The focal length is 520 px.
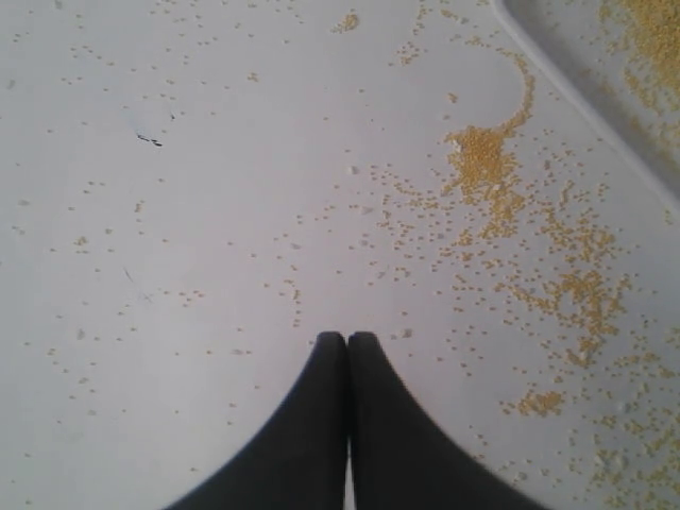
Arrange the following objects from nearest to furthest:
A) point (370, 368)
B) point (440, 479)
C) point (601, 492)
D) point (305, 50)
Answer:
1. point (440, 479)
2. point (370, 368)
3. point (601, 492)
4. point (305, 50)

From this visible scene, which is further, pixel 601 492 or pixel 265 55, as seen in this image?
pixel 265 55

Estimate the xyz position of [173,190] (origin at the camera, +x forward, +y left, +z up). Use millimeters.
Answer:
(264, 83, 20)

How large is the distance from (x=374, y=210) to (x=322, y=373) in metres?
0.17

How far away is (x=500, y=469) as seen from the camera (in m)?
0.24

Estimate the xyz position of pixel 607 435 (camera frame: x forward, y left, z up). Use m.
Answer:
(0.238, -0.120, -0.092)

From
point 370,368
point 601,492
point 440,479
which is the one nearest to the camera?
point 440,479

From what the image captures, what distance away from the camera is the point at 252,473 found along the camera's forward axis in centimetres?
6.6

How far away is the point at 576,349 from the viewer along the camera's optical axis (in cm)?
24.4

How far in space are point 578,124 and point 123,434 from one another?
26.5 cm

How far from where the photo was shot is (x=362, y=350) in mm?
105

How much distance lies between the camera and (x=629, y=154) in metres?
0.26

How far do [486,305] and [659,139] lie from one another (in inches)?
4.66

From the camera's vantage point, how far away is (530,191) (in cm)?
25.7

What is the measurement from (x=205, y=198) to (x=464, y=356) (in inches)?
5.81

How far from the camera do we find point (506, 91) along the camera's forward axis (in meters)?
0.27

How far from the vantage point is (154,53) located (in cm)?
27.7

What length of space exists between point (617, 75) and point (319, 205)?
162 mm

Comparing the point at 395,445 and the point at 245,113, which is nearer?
the point at 395,445

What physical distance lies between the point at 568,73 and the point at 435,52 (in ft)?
0.22

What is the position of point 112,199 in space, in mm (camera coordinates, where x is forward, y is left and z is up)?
(264, 114, 16)

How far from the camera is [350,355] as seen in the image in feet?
0.34

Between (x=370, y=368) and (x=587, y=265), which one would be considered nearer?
(x=370, y=368)
